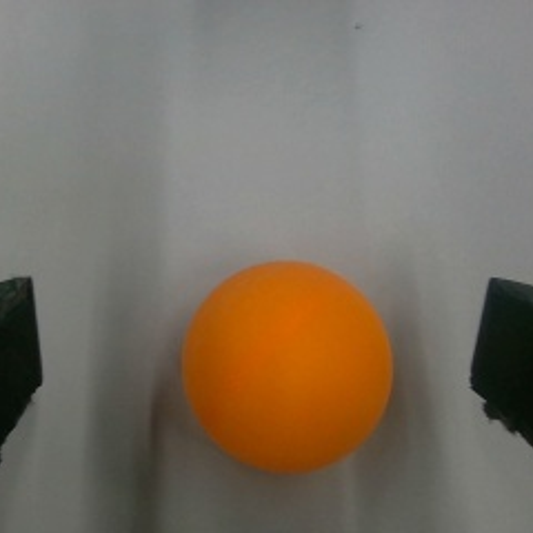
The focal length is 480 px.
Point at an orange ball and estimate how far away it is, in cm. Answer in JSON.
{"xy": [287, 360], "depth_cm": 8.2}
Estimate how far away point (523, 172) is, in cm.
12.2
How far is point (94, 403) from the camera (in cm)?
11.6
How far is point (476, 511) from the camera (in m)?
0.107
